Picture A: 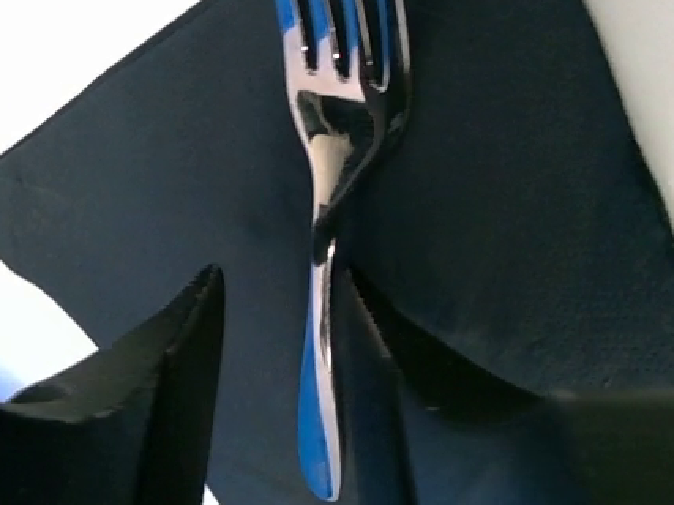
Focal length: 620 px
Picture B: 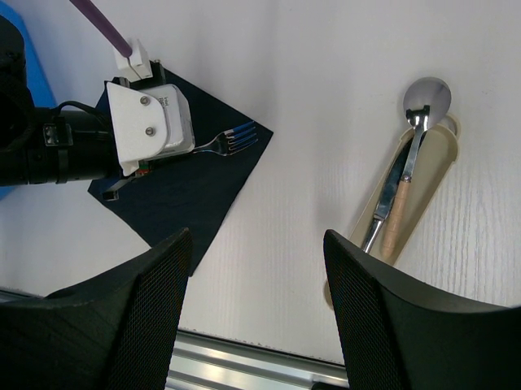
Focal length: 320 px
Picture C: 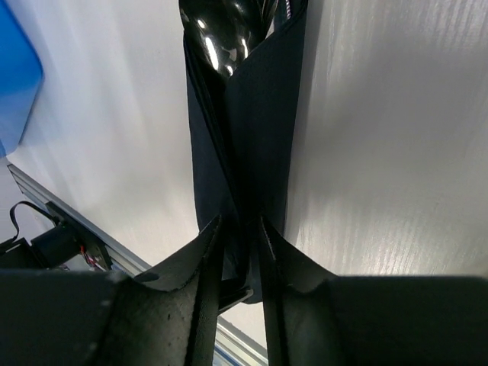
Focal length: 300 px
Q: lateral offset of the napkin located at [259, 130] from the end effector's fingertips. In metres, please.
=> 0.009 m right
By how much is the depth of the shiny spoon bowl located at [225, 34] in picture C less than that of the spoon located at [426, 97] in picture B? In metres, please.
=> 0.151 m
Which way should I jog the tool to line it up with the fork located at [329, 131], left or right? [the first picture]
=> right
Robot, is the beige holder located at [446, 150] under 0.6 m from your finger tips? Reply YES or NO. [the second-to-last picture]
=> YES
